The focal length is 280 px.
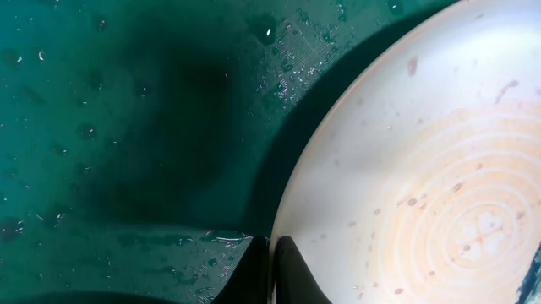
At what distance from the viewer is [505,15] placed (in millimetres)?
94

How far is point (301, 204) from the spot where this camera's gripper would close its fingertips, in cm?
1.9

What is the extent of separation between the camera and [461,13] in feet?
0.30

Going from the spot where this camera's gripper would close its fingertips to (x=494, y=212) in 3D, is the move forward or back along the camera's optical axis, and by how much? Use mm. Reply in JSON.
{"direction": "forward", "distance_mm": 18}

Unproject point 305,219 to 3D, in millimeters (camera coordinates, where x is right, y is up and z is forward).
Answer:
(12, -25, 101)

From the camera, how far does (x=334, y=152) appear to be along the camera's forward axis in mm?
96

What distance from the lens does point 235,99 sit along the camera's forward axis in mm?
92

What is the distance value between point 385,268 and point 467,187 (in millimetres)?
46

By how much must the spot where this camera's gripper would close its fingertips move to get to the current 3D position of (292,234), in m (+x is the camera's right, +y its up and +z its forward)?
(0.008, 0.004, 0.006)

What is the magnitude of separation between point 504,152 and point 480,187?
0.052 ft

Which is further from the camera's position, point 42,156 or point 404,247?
point 404,247

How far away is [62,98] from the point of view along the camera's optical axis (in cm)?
8.5

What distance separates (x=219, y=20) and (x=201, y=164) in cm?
4.7

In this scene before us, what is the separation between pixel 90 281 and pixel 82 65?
0.254 feet

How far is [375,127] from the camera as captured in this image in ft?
0.31

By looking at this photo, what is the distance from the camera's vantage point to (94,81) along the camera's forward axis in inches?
3.34

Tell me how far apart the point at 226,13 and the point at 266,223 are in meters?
0.07

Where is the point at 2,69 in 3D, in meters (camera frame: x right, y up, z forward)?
(-0.080, 0.025, 0.081)

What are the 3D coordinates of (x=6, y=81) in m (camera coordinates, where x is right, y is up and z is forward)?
(-0.080, 0.022, 0.082)

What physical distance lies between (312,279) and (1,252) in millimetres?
107

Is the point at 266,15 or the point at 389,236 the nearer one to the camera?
the point at 266,15

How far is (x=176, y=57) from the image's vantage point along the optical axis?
0.283 ft

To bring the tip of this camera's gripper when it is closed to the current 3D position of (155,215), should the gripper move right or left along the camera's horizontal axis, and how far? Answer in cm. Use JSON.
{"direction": "left", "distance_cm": 4.1}

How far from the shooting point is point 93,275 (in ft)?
0.33
